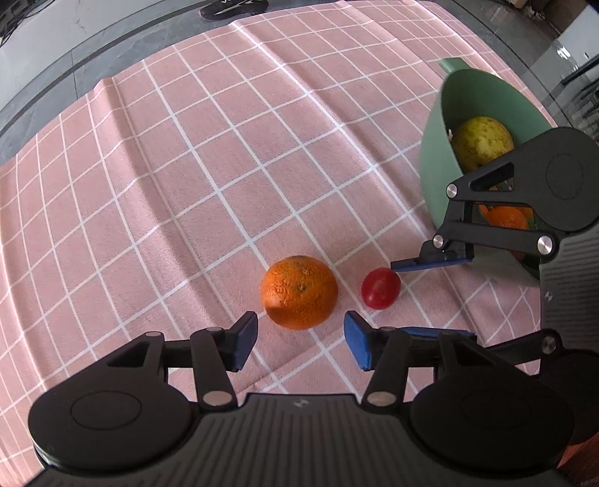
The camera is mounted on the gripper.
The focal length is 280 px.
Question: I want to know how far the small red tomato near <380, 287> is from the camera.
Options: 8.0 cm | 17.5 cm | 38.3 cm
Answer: 17.5 cm

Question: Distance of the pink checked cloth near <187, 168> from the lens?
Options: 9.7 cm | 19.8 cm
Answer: 19.8 cm

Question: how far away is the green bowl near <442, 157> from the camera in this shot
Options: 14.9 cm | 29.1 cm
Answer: 14.9 cm

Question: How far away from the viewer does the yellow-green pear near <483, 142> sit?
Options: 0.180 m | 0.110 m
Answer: 0.180 m

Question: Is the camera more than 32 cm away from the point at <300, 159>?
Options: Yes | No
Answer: No

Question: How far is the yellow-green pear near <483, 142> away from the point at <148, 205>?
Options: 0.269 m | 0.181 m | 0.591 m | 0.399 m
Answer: 0.269 m

